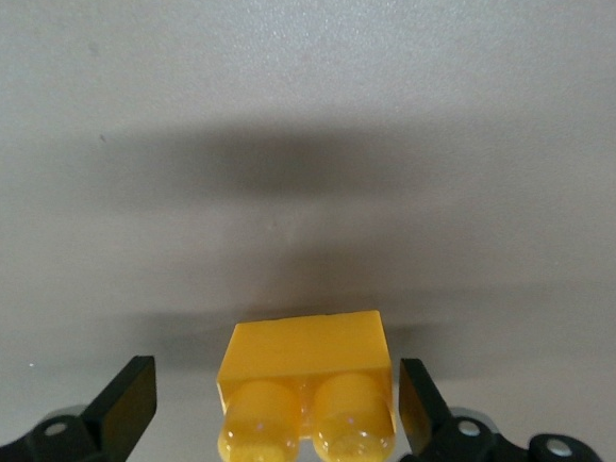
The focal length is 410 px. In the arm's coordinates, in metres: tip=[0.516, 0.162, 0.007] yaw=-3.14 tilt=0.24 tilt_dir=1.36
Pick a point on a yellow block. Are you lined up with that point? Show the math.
Yellow block: at (304, 361)
Going straight down, the gripper lands at: (279, 367)
Gap right in the image ≈ 0.011 m
Gap up in the image ≈ 0.012 m
Image right, in the arm's axes = (cos(yaw), sin(yaw)) = (cos(-3.14), sin(-3.14)) = (-1.000, -0.002)
Image up, in the arm's axes = (-sin(yaw), cos(yaw)) = (0.002, -1.000)
Move = gap right · image right + gap up · image up = 0.011 · (-1.000, -0.002) + 0.012 · (0.002, -1.000) = (-0.011, -0.012) m
Goal = tip + move = (0.516, 0.162) + (-0.011, -0.012) = (0.505, 0.150) m
Length of the move = √((-0.011)² + (-0.012)²) = 0.016 m
Lined up (within 0.02 m)? 0.016 < 0.02, so yes
